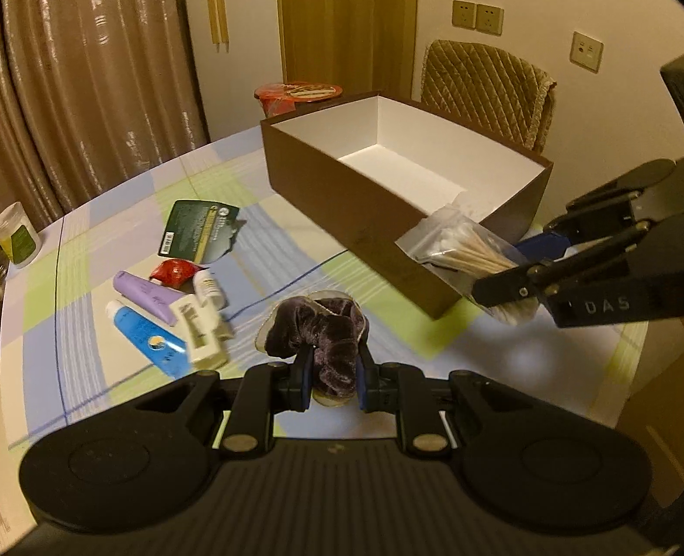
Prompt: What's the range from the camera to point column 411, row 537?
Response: 3.6 cm

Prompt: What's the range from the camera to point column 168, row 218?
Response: 42.7 cm

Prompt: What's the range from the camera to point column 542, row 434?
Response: 5.5 cm

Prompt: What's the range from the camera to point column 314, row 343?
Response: 15.1 cm

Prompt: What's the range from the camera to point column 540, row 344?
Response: 31.0 cm

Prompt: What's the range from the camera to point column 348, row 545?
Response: 3.6 cm

